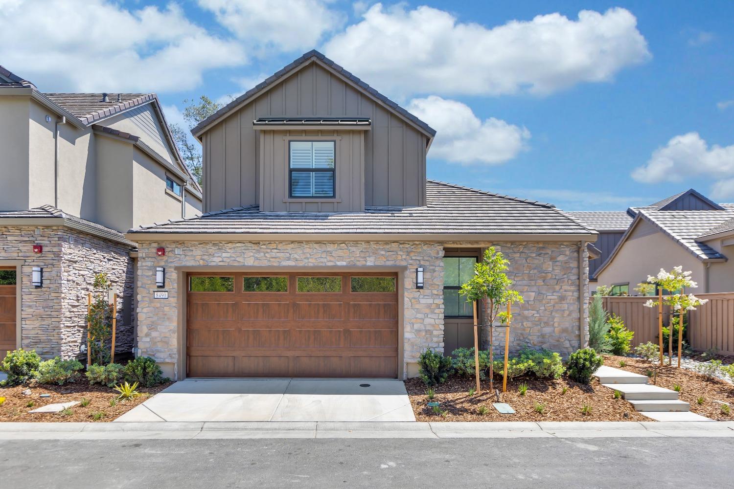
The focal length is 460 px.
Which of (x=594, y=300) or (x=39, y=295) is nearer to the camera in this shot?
(x=39, y=295)

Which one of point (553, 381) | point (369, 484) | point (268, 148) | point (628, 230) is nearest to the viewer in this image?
point (369, 484)

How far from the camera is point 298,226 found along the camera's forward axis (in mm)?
10117

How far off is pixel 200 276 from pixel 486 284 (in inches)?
239

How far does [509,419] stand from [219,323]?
6.18 m

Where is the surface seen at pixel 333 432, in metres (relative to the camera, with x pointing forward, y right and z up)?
(7.06, -0.51, -2.88)

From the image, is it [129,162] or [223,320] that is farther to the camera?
[129,162]

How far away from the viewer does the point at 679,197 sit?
2419cm

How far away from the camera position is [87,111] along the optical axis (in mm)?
13445

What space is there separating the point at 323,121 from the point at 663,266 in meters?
13.4

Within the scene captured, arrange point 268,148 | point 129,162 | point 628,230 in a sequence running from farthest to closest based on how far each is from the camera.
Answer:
point 628,230 → point 129,162 → point 268,148

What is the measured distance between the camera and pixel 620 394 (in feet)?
28.1

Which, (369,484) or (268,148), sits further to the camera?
(268,148)

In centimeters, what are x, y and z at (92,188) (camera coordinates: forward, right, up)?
(1301, -774, 159)

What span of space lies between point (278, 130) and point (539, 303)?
7284mm

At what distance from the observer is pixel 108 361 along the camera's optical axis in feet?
34.6

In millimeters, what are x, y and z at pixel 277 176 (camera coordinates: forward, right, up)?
(11336, -2193, 1676)

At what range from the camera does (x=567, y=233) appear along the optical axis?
9.80m

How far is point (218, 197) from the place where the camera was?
11938 millimetres

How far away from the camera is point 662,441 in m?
6.70

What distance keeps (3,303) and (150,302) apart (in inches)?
141

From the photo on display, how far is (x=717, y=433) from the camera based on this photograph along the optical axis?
7.03 meters

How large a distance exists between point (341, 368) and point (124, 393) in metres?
4.21
